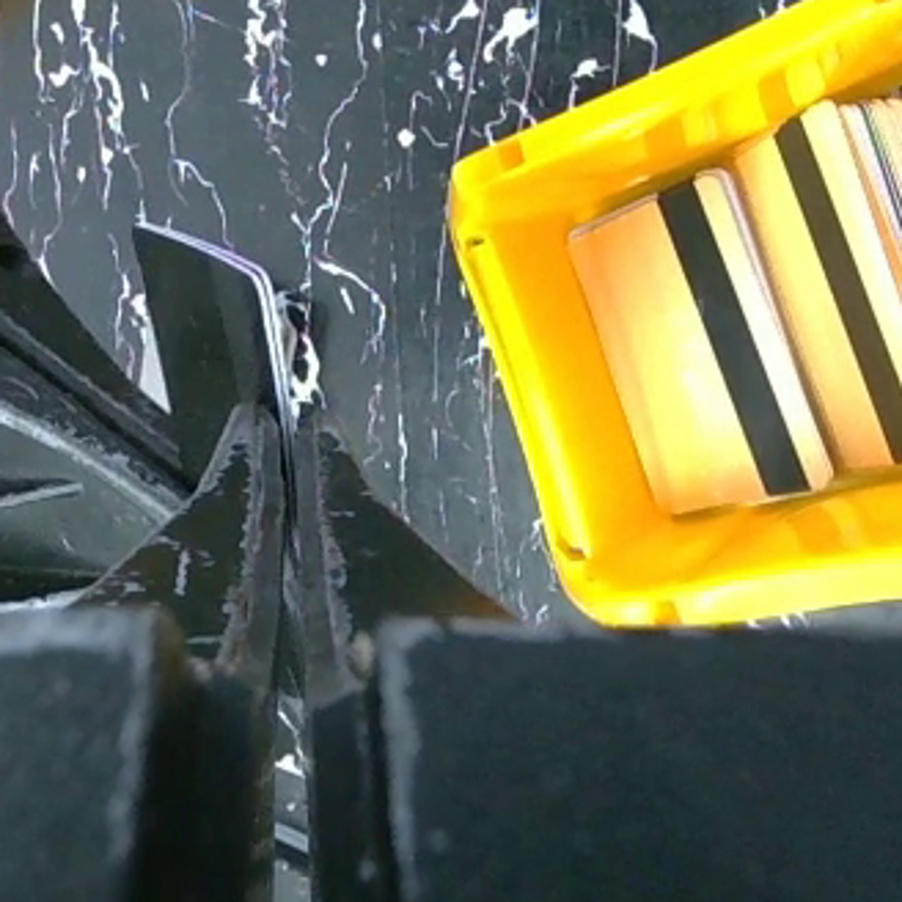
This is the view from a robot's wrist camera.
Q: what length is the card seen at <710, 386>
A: 8.7 cm
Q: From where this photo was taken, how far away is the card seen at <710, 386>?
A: 29.5 cm
